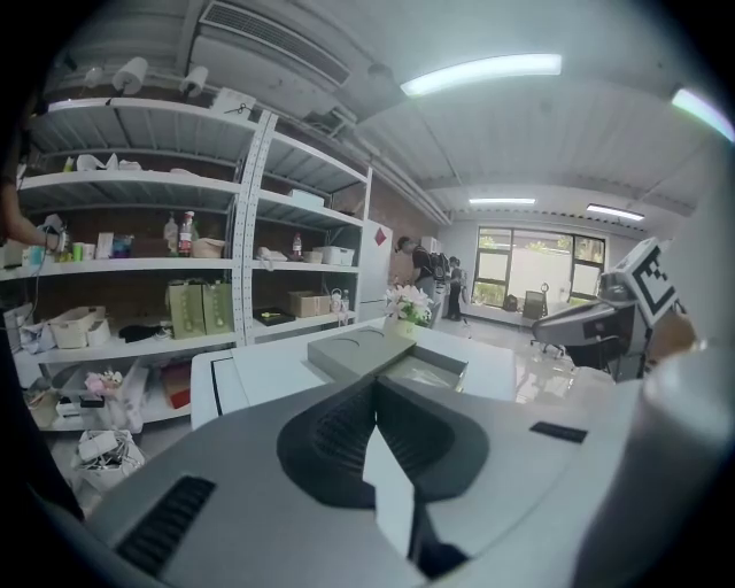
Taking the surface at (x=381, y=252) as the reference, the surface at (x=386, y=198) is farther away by 0.85 m.
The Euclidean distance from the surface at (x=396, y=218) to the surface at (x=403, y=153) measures 1.12 m.
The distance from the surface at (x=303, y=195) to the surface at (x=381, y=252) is 1.03 m.
